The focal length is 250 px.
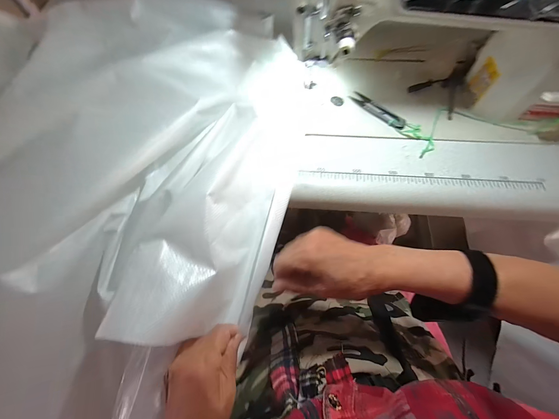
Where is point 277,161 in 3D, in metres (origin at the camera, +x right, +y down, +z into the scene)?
(-0.002, -0.066, 0.343)

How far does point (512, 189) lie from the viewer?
328 millimetres

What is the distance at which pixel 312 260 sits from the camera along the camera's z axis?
0.250 metres

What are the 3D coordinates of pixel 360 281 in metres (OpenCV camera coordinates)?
(0.082, 0.072, 0.250)

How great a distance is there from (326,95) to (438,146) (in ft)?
0.610

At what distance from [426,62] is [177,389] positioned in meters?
0.553

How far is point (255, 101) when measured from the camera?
0.366 metres

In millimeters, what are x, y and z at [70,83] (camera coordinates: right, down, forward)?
(-246, -149, 300)

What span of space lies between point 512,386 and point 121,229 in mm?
710

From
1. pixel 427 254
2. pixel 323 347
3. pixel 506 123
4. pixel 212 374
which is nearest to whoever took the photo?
pixel 212 374

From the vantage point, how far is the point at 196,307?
25.4 cm

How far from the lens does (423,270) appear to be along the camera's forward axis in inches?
9.75

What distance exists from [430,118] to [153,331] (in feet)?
1.483

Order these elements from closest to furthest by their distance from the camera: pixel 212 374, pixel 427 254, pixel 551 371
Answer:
pixel 212 374 → pixel 427 254 → pixel 551 371

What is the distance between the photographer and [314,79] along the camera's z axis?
0.417 m

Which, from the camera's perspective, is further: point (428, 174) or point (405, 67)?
point (405, 67)

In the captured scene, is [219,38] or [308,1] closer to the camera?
[308,1]

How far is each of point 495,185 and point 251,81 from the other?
363mm

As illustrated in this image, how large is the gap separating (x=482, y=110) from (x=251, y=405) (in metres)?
0.512

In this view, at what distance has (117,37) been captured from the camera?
14.18 inches

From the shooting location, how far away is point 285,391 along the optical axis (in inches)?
10.39

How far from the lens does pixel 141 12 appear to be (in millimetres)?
385

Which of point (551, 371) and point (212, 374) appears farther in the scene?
point (551, 371)
